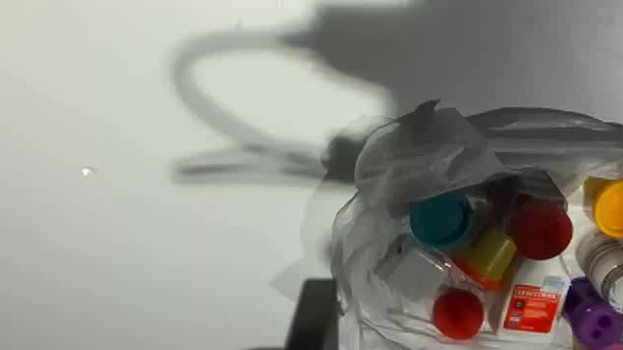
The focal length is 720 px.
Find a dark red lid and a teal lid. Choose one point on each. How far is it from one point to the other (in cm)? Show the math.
Dark red lid: pixel (538, 225), depth ~ 55.9 cm
Teal lid: pixel (443, 211), depth ~ 57.8 cm
Offset across the image ~ 7.3 cm
Depth offset = 57.8 - 55.9 = 1.9 cm
Distance = sqrt(offset across the image**2 + depth offset**2) = sqrt(7.3**2 + 1.9**2) = 7.5 cm
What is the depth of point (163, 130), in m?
0.588
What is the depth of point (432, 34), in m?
0.566
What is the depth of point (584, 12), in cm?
56.4
